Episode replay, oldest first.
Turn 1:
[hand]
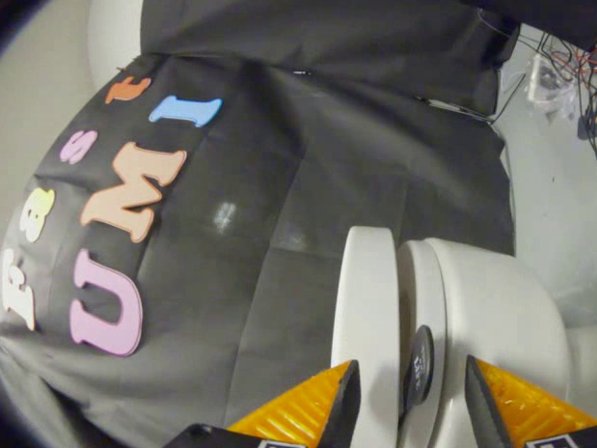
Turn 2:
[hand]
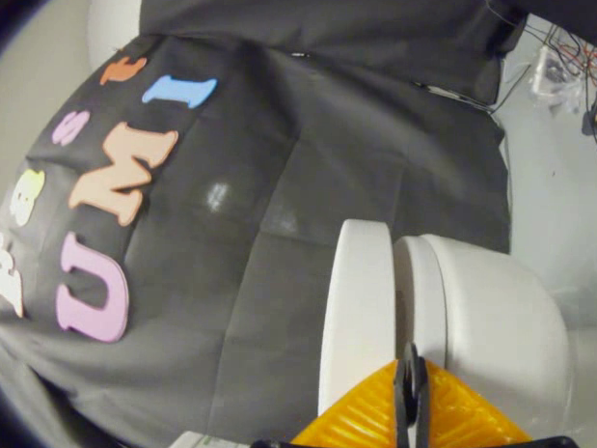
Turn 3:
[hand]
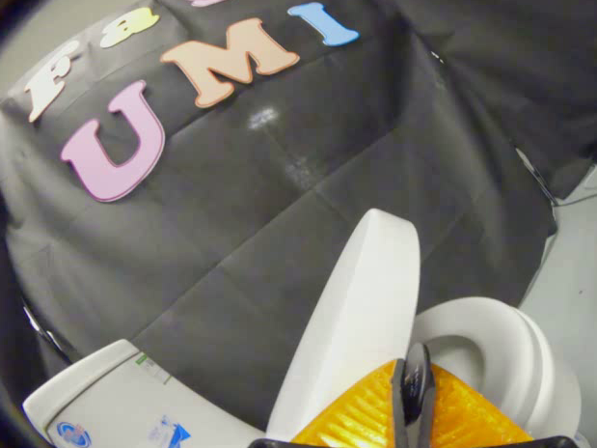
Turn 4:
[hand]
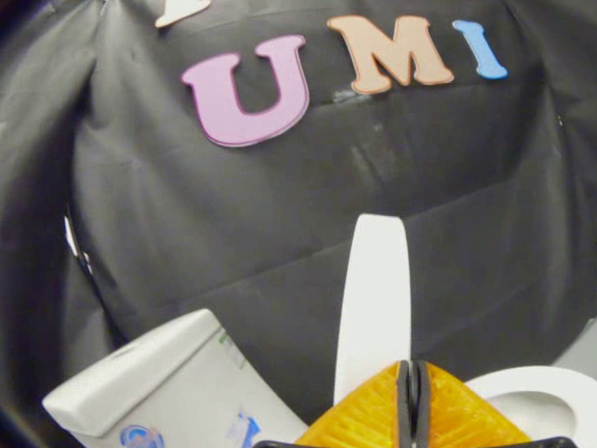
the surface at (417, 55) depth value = 28.7in
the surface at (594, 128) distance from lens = 29.9in
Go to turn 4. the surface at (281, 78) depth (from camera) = 27.5in
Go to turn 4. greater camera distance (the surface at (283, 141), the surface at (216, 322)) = The surface at (283, 141)
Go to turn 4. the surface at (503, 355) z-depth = 27.9in
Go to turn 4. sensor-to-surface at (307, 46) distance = 27.7in
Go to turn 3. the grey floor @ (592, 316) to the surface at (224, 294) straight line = 33.0in
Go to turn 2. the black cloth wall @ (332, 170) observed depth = 35.6in
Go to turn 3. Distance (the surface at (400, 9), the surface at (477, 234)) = 44.0in
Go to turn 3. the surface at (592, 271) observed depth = 21.0in
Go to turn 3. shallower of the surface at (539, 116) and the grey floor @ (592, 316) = The grey floor @ (592, 316)
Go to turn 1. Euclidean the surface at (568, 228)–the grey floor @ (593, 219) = 3.4in
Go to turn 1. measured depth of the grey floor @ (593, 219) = 15.5in
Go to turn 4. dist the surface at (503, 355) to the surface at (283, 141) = 35.9in
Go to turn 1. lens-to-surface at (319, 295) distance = 30.1in
